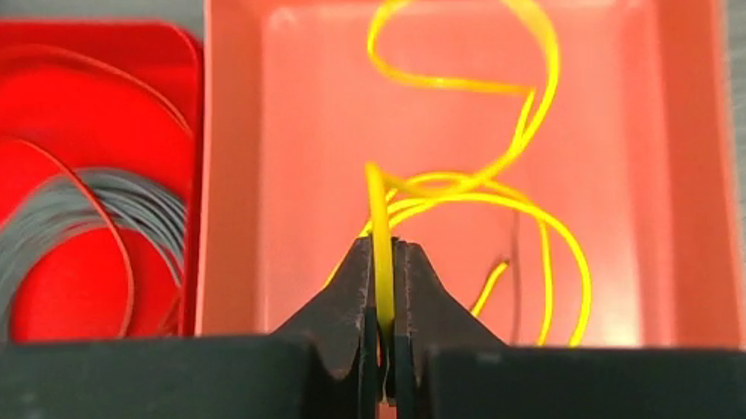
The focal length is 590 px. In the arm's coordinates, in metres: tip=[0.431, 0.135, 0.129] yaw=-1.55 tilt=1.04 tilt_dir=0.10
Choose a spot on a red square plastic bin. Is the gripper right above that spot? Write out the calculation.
Red square plastic bin: pixel (88, 116)
Spot straight below the gripper: (426, 270)
Offset right in the picture: about -0.160 m
Offset up in the picture: about 0.070 m
Picture right, in the arm's axes = (cos(yaw), sin(yaw)) = (cos(-1.55), sin(-1.55)) = (0.021, -1.000)
Picture up, in the arm's axes = (-sin(yaw), cos(yaw)) = (1.000, 0.021)
Move = offset right * picture right + offset up * picture up = -0.160 * (0.021, -1.000) + 0.070 * (1.000, 0.021) = (0.067, 0.161) m
New position = tip + move = (0.431, 0.135) + (0.067, 0.161) = (0.498, 0.296) m
Distance to move = sqrt(0.067^2 + 0.161^2) = 0.174 m
Lined up (within 0.02 m)? 0.174 >= 0.02, so no
